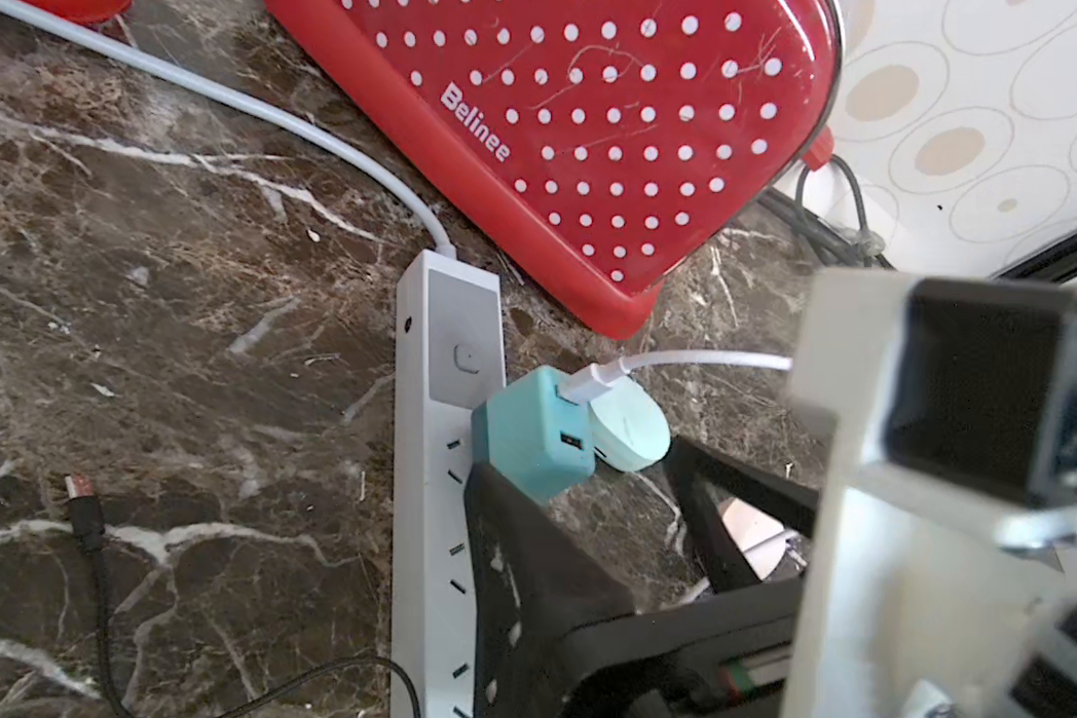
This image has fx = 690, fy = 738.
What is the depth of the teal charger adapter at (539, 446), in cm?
24.9
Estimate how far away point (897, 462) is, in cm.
12.0
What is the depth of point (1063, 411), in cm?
10.1
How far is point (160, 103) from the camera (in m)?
0.316
